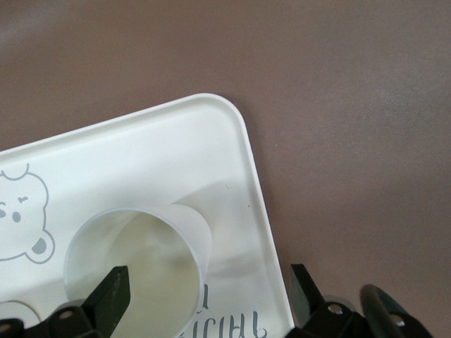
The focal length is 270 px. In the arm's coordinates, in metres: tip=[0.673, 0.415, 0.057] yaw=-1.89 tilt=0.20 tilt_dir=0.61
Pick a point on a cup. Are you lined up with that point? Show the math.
Cup: at (162, 242)
Spot straight below the gripper: (224, 244)
Gap right in the picture ~ -0.049 m
Gap up in the picture ~ 0.002 m
Picture right, in the arm's axes = (cos(yaw), sin(yaw)) = (cos(-1.89), sin(-1.89)) = (-0.314, -0.949)
Picture up, in the arm's axes = (-sin(yaw), cos(yaw)) = (0.949, -0.314)
Move = gap right * picture right + gap up * picture up = -0.049 * (-0.314, -0.949) + 0.002 * (0.949, -0.314) = (0.017, 0.046) m
Goal = tip + move = (0.673, 0.415) + (0.017, 0.046) = (0.690, 0.461) m
Distance to move = sqrt(0.017**2 + 0.046**2) = 0.049 m
Lined up (within 0.02 m)? 0.049 >= 0.02, so no
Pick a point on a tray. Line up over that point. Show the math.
Tray: at (182, 151)
Spot straight below the gripper: (224, 244)
Gap right in the picture ~ -0.033 m
Gap up in the picture ~ 0.075 m
Picture right, in the arm's axes = (cos(yaw), sin(yaw)) = (cos(-1.89), sin(-1.89)) = (-0.314, -0.949)
Picture up, in the arm's axes = (-sin(yaw), cos(yaw)) = (0.949, -0.314)
Move = gap right * picture right + gap up * picture up = -0.033 * (-0.314, -0.949) + 0.075 * (0.949, -0.314) = (0.082, 0.008) m
Goal = tip + move = (0.673, 0.415) + (0.082, 0.008) = (0.755, 0.423) m
Distance to move = sqrt(0.082**2 + 0.008**2) = 0.082 m
Lined up already (within 0.02 m)? 0.082 >= 0.02, so no
